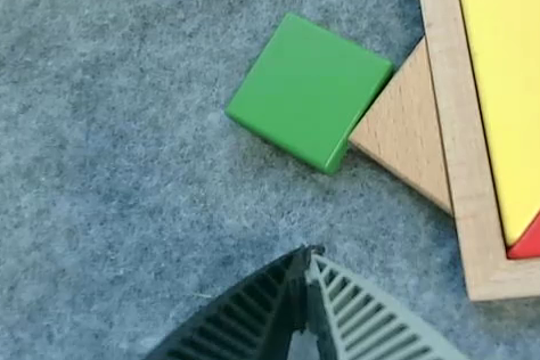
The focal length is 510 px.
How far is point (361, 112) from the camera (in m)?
0.141
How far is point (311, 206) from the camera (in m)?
0.151
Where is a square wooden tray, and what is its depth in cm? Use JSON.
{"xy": [474, 243], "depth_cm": 12.8}
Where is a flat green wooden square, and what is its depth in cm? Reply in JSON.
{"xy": [310, 88], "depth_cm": 14.5}
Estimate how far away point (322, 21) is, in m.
0.160
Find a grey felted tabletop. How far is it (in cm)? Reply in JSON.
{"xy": [93, 83], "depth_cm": 17.9}
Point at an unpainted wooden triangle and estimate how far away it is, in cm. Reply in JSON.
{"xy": [406, 130], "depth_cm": 13.8}
